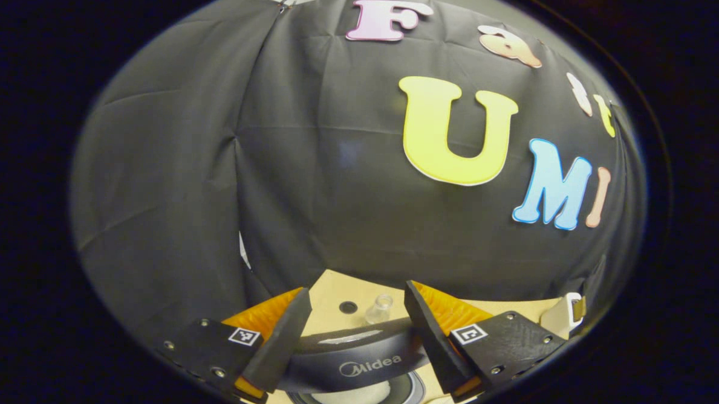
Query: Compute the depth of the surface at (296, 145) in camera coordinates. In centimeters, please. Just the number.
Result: 56.9
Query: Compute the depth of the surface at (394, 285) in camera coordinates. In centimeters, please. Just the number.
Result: 66.1
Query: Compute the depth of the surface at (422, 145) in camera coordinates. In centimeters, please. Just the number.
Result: 50.1
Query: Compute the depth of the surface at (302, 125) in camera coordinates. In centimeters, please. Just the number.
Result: 54.2
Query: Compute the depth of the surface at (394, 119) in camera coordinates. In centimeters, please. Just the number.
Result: 50.1
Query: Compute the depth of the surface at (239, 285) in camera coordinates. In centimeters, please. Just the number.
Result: 63.6
